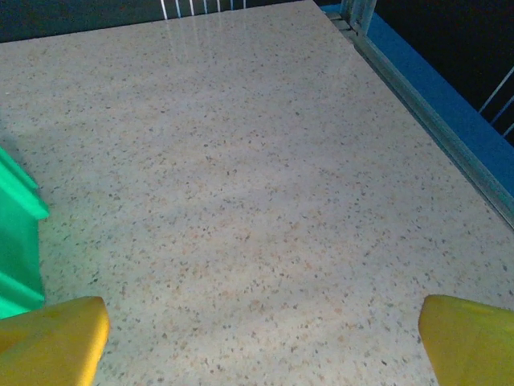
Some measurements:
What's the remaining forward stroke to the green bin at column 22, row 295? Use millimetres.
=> about 59 mm
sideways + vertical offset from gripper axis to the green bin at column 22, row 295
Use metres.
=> left by 0.130 m, then down by 0.051 m
